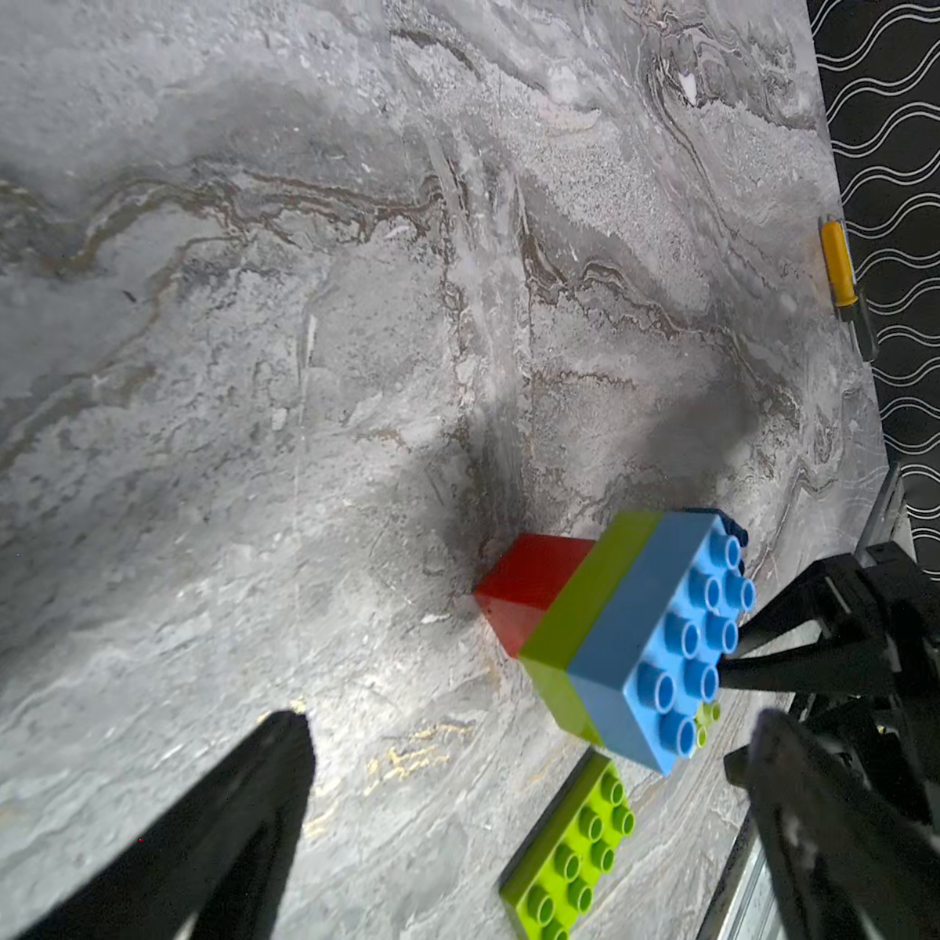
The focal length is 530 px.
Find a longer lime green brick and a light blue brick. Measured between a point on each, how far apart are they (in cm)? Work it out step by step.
Longer lime green brick: at (572, 853), depth: about 20.1 cm
Light blue brick: at (645, 677), depth: about 13.3 cm
Gap in the image plane: about 9.3 cm
Depth gap = 20.1 - 13.3 = 6.8 cm
Total distance = sqrt(gap in the image plane^2 + depth gap^2) = sqrt(9.3^2 + 6.8^2) = 11.5 cm
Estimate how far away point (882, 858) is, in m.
0.063
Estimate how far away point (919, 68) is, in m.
0.518
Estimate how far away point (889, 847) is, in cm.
6.4
